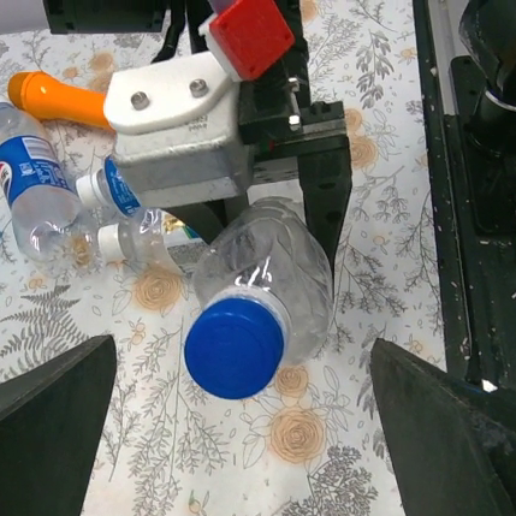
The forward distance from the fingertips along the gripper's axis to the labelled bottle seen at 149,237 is 7.3 in.
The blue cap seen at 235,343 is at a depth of 5.5 in.
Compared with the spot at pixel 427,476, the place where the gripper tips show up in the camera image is higher.
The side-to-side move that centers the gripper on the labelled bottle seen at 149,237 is 3.0 in left.
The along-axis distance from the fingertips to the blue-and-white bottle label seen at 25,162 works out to 10.9 in.
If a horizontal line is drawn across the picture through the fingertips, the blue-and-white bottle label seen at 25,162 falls above it.
